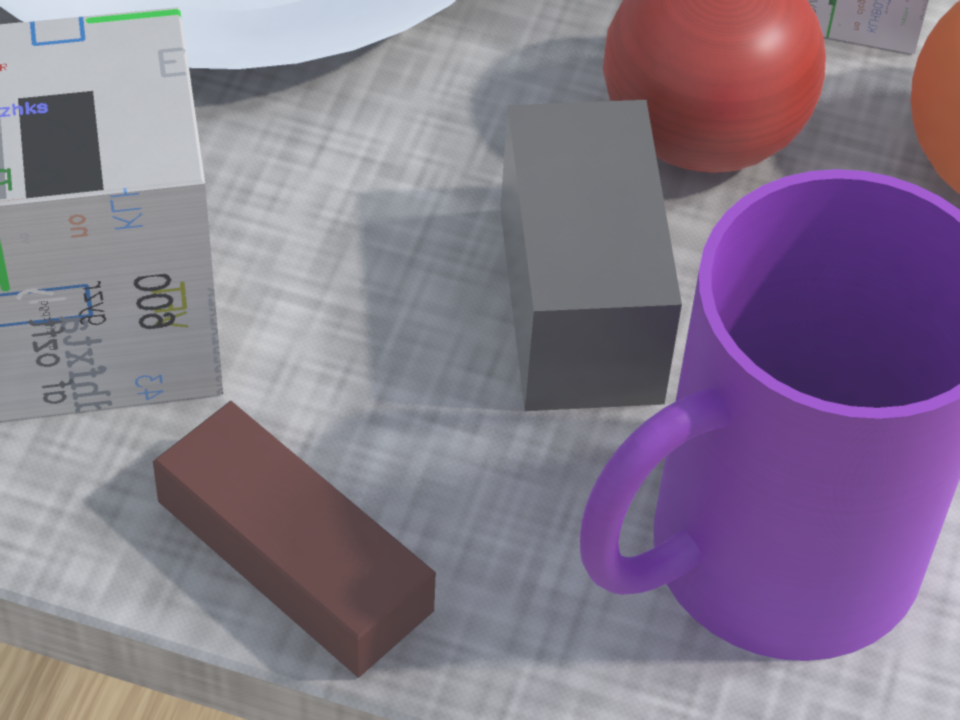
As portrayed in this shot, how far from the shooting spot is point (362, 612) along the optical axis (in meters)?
0.610

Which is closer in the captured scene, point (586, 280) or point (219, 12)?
point (586, 280)

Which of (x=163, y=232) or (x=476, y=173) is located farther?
(x=476, y=173)

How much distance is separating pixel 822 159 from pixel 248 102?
18.4 centimetres

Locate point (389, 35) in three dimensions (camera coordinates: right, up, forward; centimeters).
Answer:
(-2.9, 10.2, 73.3)

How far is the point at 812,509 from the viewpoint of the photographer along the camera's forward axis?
573 mm

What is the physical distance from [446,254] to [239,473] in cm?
11.4

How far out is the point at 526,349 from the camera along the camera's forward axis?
66.4 cm

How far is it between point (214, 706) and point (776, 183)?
21.3cm

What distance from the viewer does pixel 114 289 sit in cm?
62.9

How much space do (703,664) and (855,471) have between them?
9.5 centimetres

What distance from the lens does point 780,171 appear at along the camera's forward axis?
737mm

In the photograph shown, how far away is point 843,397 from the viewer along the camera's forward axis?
2.145 ft

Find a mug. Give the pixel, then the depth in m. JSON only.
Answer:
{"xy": [783, 467], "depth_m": 0.563}

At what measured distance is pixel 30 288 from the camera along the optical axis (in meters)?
0.623

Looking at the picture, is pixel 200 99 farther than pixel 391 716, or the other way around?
pixel 200 99

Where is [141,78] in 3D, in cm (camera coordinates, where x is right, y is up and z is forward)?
(-9.0, 7.5, 62.2)

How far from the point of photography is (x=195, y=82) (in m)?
0.750
